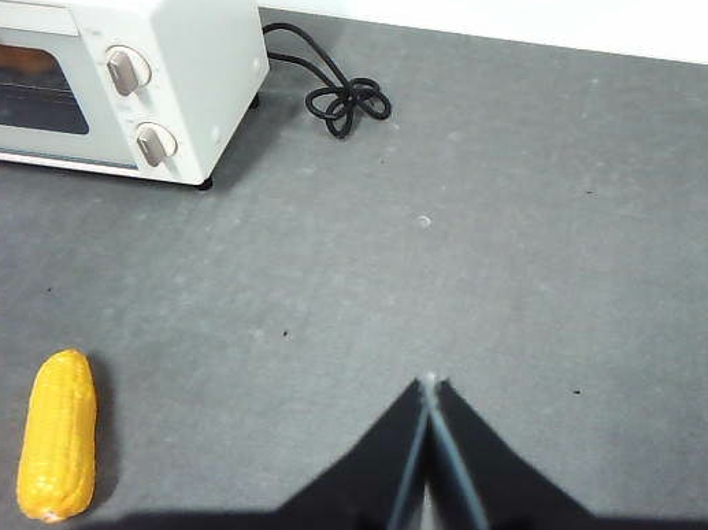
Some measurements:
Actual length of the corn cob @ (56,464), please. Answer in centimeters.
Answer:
About 12.3 cm.
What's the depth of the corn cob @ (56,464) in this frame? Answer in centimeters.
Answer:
Around 40.5 cm.
